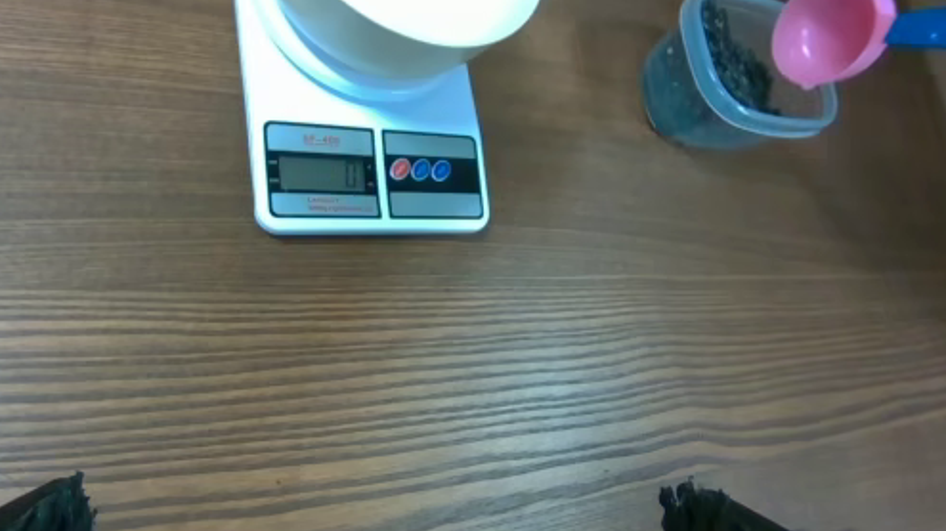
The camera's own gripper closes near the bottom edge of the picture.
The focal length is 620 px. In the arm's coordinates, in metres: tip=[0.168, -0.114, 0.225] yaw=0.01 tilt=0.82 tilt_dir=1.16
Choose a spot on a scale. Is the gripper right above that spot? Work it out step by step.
Scale: at (364, 142)
Going straight down, the gripper lands at: (195, 486)
Gap right in the picture ≈ 0.076 m
Gap up in the picture ≈ 0.197 m
Picture right, in the arm's axes = (cos(yaw), sin(yaw)) = (cos(0.01), sin(0.01)) = (1.000, 0.010)
Picture up, in the arm's axes = (-sin(yaw), cos(yaw)) = (-0.010, 1.000)
Move = gap right × picture right + gap up × picture up = 0.076 × (1.000, 0.010) + 0.197 × (-0.010, 1.000) = (0.074, 0.198) m
Goal = tip + move = (0.168, -0.114) + (0.074, 0.198) = (0.242, 0.084) m
Distance to move = √(0.074² + 0.198²) = 0.211 m
Lined up (within 0.02 m)? 0.211 ≥ 0.02, so no
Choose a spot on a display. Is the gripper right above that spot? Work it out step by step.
Display: at (312, 172)
Going straight down, the gripper lands at: (195, 486)
Gap right in the picture ≈ 0.047 m
Gap up in the picture ≈ 0.173 m
Picture right, in the arm's axes = (cos(yaw), sin(yaw)) = (cos(0.01), sin(0.01)) = (1.000, 0.010)
Picture up, in the arm's axes = (-sin(yaw), cos(yaw)) = (-0.010, 1.000)
Move = gap right × picture right + gap up × picture up = 0.047 × (1.000, 0.010) + 0.173 × (-0.010, 1.000) = (0.045, 0.173) m
Goal = tip + move = (0.168, -0.114) + (0.045, 0.173) = (0.213, 0.059) m
Distance to move = √(0.045² + 0.173²) = 0.179 m
Lined up (within 0.02 m)? 0.179 ≥ 0.02, so no
